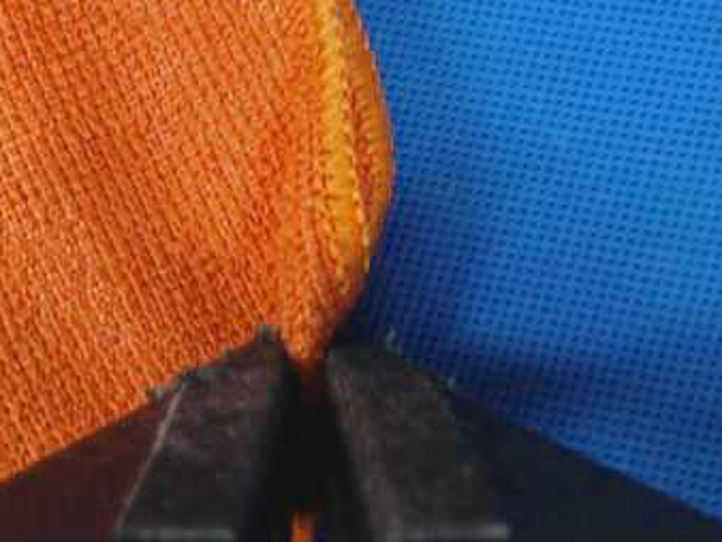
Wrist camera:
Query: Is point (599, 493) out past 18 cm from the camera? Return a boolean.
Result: False
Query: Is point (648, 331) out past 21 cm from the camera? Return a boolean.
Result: False
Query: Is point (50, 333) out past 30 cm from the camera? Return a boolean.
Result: False
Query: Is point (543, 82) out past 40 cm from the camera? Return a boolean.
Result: False
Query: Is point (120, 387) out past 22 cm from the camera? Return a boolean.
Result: False
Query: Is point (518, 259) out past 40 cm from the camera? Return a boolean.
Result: False
